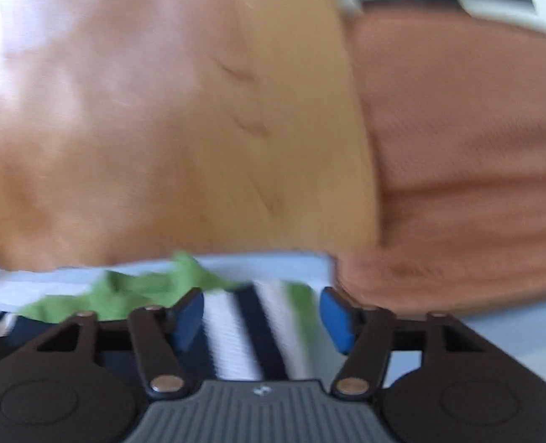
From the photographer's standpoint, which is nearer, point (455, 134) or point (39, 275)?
point (455, 134)

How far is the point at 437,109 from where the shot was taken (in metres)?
0.301

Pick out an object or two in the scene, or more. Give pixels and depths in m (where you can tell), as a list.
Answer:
- sweater (250, 327)
- brown mat (476, 160): 0.314 m

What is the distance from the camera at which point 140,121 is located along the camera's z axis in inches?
14.63

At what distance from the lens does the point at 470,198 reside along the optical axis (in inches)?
11.66

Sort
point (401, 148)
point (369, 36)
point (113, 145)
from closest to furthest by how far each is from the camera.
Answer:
1. point (369, 36)
2. point (401, 148)
3. point (113, 145)

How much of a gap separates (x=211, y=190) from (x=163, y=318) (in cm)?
32.6

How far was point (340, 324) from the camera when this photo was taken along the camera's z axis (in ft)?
0.321

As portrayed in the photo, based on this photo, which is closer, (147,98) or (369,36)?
(369,36)

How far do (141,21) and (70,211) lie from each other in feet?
1.114

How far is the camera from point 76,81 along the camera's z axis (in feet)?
1.137

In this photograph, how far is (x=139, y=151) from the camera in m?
0.392

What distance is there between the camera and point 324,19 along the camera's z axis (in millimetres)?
280

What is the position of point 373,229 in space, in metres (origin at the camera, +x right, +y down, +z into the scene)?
(0.112, 0.009, 0.331)

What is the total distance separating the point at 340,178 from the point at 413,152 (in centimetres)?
9.5

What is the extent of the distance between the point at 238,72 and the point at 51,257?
449mm

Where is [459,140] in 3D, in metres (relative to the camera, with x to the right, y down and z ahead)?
(0.224, -0.097, 0.310)

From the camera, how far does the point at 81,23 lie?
11.88 inches
